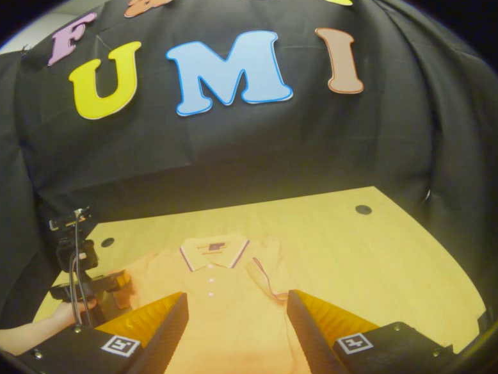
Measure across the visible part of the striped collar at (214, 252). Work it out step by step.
True size ≈ 15.2 cm
Edge pixels: (182, 256), (244, 250)
Apparent size = sqrt((244 - 182)^2 + (256 - 250)^2) = 62 px
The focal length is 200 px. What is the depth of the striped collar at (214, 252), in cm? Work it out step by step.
Depth = focal length * true size / apparent size = 200 * 15.2 / 62 = 49.0 cm
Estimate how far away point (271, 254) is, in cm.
43.0
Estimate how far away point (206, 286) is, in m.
0.391
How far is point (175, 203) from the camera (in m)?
0.694
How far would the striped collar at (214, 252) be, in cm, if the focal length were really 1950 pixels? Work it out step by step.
Depth = focal length * true size / apparent size = 1950 * 15.2 / 62 = 478.1 cm
